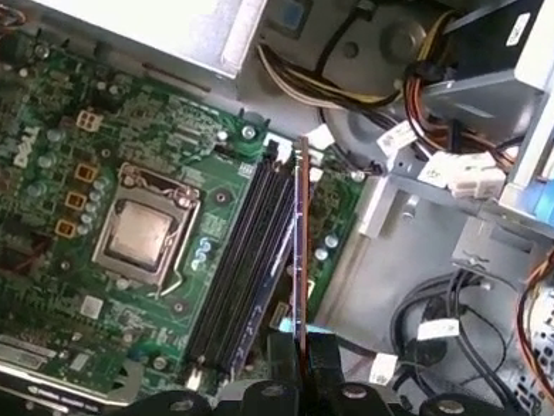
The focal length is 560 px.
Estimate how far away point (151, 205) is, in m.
0.34
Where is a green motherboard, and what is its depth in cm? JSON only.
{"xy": [104, 182], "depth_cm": 33.9}
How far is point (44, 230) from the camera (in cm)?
34.7
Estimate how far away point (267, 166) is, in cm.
33.8
